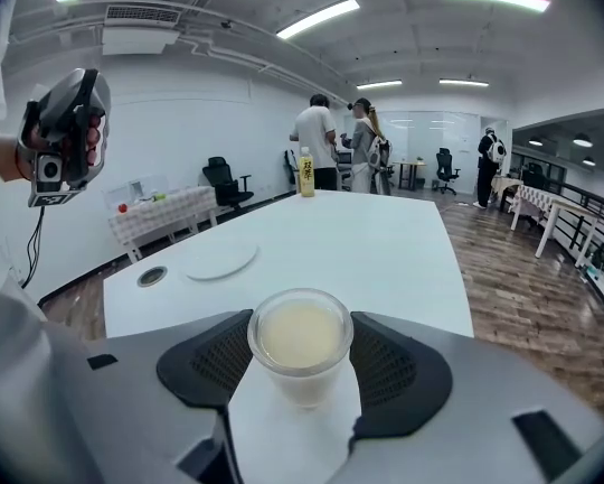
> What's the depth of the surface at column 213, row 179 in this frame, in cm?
237 centimeters
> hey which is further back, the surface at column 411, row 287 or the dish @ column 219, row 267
The dish @ column 219, row 267
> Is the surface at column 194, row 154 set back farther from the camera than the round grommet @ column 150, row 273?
Yes
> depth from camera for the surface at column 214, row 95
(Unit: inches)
77 inches
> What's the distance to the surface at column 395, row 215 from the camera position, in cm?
45 centimeters
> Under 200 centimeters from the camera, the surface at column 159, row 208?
Yes
